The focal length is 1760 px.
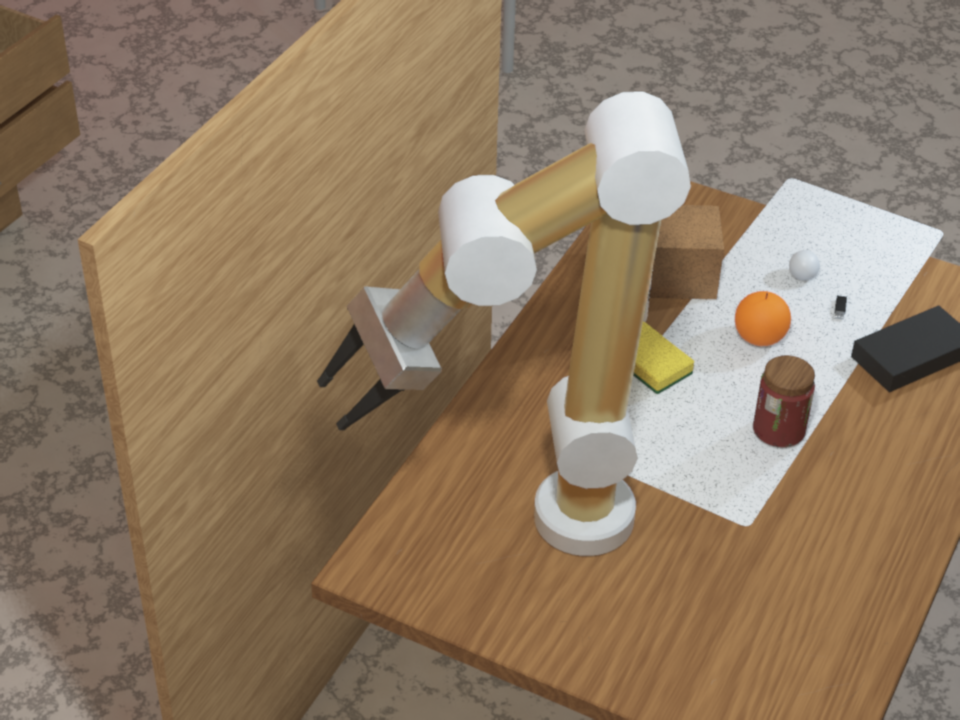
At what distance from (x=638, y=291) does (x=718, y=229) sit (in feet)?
1.918

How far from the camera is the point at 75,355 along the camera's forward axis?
345.9 centimetres

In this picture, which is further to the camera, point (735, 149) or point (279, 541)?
point (735, 149)

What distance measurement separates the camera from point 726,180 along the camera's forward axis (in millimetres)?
3913

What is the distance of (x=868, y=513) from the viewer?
84.39 inches

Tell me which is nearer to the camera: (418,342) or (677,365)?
(418,342)

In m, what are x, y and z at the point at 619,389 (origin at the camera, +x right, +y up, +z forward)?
(0.153, -0.032, 1.938)

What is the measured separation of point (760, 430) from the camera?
221.5cm

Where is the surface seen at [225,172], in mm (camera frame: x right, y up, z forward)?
(-294, 216, 2033)

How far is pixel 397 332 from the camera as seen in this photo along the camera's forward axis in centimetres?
184.9

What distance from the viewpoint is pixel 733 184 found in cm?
390.3

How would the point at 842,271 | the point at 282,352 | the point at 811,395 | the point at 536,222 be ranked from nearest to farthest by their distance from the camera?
1. the point at 536,222
2. the point at 811,395
3. the point at 282,352
4. the point at 842,271

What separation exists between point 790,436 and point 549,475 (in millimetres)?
307

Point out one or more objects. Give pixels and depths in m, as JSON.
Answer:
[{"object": "box", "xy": [910, 348], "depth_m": 2.317}, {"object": "plug", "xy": [840, 307], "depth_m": 2.409}]

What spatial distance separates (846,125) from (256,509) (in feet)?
7.070

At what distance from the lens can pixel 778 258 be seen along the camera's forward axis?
249.7 centimetres

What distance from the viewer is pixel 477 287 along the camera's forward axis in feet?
5.826

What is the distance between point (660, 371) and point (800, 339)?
22.0cm
